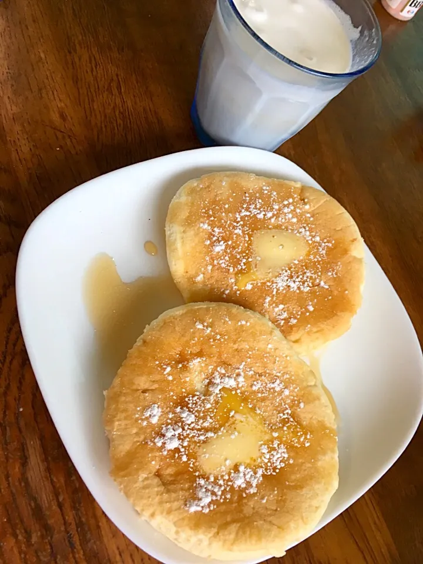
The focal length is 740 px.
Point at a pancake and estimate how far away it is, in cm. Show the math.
Pixel: (222, 433)
Endpoints: (165, 314), (278, 555)
Size in the image = √((278 - 165)² + (555 - 314)²) = 266 px
Actual size ≈ 12.2 cm
Depth = focal length × actual size / size in the image = 740 × 12.2 / 266 = 33.9 cm
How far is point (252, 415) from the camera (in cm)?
34.5
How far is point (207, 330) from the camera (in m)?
0.352
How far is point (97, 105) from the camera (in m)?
0.421
